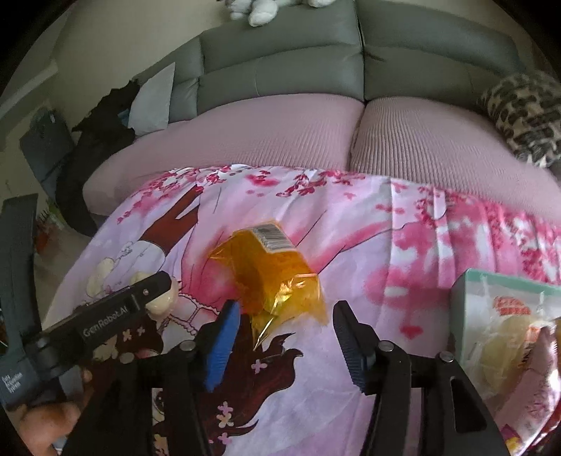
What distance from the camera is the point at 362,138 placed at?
14.42 inches

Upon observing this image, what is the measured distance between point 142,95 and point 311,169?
1.245 meters

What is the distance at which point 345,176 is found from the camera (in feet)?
0.818

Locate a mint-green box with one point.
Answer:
[491,287]

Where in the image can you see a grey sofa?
[280,66]

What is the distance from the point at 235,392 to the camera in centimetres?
12.4

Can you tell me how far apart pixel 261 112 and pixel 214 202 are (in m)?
0.424

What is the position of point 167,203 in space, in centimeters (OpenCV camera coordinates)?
(-17.4, -6.5, 28.3)

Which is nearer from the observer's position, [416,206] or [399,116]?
[416,206]

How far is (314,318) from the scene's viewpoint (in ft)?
0.493

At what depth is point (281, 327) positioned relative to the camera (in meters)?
0.151

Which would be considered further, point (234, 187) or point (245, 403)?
point (234, 187)

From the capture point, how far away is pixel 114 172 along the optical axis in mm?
647

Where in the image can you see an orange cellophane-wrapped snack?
(270,270)

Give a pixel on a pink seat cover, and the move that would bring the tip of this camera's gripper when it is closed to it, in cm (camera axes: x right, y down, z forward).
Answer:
[280, 133], offset (-0.9, -27.0, 26.9)

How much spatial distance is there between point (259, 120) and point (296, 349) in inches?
20.70

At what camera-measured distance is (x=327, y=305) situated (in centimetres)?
15.5

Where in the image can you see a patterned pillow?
[522, 116]

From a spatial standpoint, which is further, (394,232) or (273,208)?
(273,208)

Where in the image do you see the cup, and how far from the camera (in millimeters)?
[161, 303], 161 millimeters

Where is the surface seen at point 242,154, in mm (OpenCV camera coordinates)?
(-77, -173, 367)

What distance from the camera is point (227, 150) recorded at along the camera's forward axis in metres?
0.393

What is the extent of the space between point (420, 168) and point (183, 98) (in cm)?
112.8
